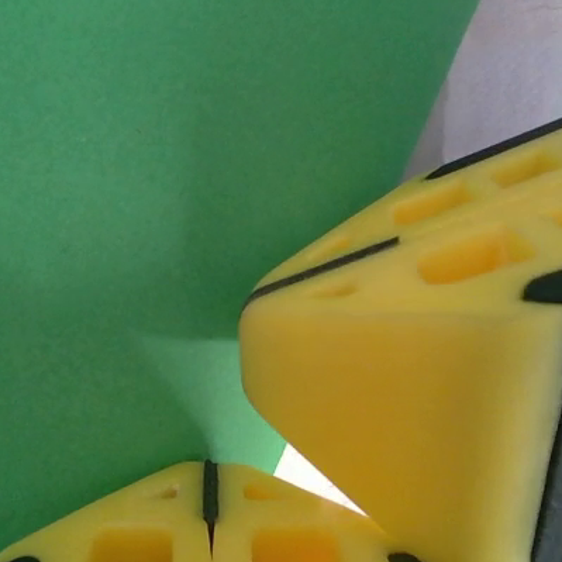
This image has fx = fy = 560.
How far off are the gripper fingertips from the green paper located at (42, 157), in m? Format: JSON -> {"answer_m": 0.061}
